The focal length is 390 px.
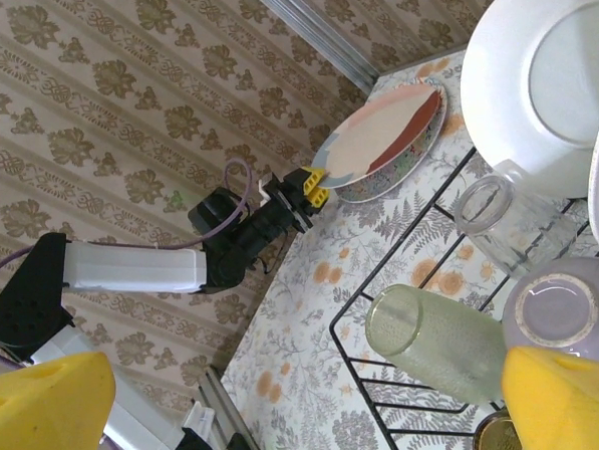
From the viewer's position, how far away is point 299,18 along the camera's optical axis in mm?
802

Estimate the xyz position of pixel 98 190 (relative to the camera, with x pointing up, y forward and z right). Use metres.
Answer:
(0.062, 0.697, -0.358)

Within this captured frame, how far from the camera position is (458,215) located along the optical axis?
35.2cm

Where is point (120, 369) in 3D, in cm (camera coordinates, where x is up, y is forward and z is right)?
(-27.5, 75.0, -34.1)

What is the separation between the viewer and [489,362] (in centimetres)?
30.6

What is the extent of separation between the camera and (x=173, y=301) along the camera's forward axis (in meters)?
0.779

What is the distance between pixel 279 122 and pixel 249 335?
441mm

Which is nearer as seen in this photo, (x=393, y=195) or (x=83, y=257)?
(x=83, y=257)

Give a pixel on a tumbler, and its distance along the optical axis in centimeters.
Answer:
(440, 345), 28.8 centimeters

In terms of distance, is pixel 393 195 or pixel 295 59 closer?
pixel 393 195

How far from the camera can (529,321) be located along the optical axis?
10.52 inches

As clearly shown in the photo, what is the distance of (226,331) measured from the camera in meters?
0.835

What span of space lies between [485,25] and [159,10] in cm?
60.7

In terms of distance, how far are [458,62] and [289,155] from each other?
378mm

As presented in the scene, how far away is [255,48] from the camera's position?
31.13 inches

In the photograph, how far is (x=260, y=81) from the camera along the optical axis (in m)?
0.804

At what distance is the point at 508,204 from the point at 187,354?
2.271 feet

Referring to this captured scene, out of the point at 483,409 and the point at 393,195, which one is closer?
the point at 483,409
